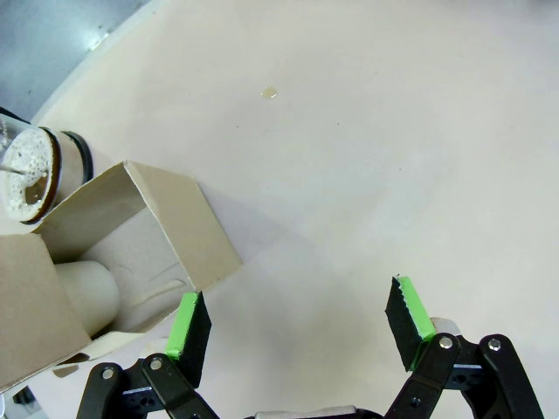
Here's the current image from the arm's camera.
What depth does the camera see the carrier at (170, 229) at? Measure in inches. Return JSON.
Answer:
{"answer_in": 6.6}
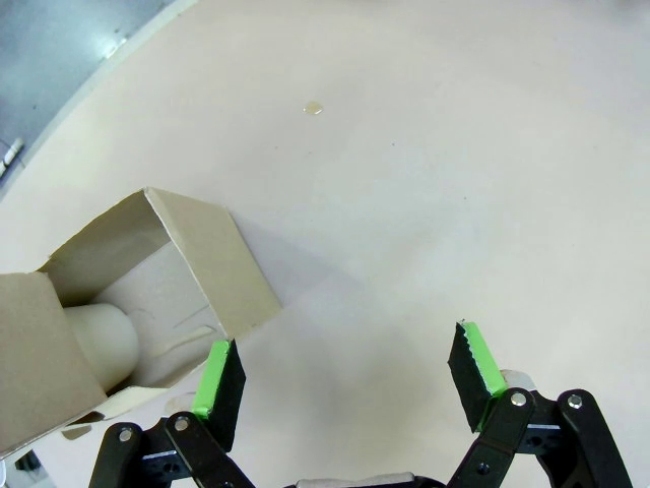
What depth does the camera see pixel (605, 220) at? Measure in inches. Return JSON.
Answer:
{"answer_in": 8.3}
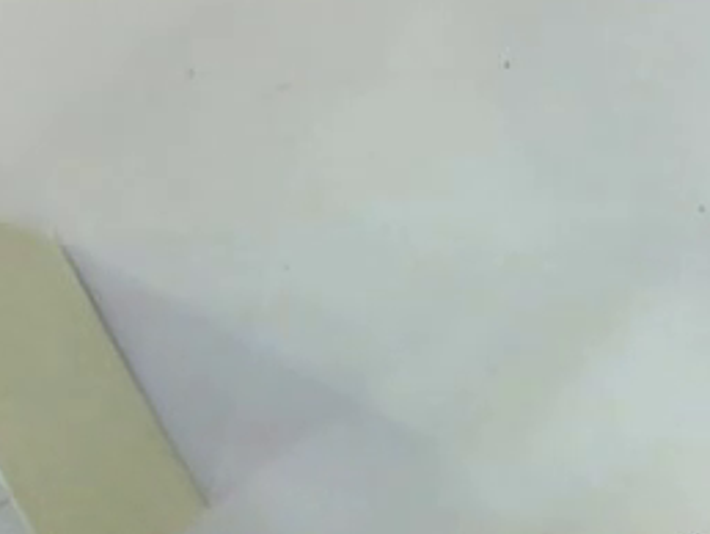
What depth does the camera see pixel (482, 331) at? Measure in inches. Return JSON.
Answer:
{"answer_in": 9.4}
